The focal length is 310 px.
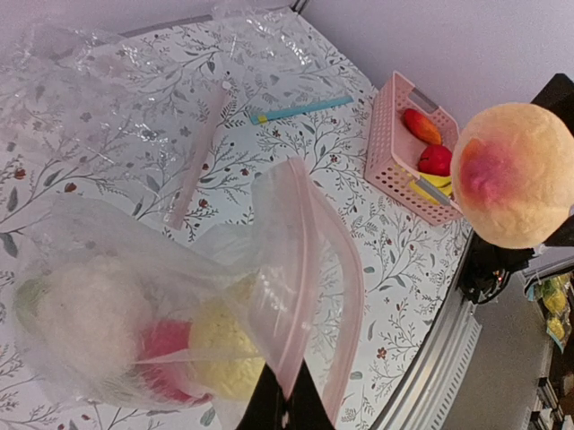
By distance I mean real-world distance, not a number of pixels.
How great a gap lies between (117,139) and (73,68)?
0.158 m

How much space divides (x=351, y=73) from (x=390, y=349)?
23.28 inches

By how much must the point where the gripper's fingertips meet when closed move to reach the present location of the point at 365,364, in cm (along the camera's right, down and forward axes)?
(10.9, 15.5, 27.4)

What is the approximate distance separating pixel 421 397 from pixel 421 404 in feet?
0.039

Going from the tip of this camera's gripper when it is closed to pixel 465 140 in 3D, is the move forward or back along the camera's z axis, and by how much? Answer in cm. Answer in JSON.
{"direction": "forward", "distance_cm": 3.0}

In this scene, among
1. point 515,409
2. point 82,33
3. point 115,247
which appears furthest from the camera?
point 515,409

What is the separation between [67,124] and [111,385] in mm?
318

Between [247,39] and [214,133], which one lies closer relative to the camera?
[214,133]

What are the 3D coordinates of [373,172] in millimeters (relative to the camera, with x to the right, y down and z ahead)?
(149, -65, 493)

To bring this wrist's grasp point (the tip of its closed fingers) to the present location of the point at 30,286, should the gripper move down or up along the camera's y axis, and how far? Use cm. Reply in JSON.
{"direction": "down", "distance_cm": 2.5}

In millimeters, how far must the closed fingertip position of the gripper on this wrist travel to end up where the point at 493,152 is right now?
119

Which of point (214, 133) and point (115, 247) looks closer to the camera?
point (115, 247)

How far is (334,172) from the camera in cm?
48.7

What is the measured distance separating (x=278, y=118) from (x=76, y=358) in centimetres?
43.5

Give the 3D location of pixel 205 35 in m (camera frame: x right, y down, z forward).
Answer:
(-0.148, -0.333, 0.501)

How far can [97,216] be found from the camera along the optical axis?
0.297m

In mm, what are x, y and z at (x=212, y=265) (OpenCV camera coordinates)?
(-81, 62, 336)

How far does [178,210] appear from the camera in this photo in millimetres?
347

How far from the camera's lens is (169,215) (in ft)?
1.116

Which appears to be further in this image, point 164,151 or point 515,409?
point 515,409

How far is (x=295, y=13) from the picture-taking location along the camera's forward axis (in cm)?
68.7

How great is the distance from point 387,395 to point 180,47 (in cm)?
64.4

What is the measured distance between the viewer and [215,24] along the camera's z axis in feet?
1.730

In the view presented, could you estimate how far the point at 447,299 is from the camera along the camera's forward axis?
49.1cm

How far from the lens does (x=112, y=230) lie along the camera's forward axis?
301 millimetres

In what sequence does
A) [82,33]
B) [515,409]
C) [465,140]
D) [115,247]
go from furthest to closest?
1. [515,409]
2. [82,33]
3. [115,247]
4. [465,140]

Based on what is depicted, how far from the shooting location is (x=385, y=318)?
0.413m
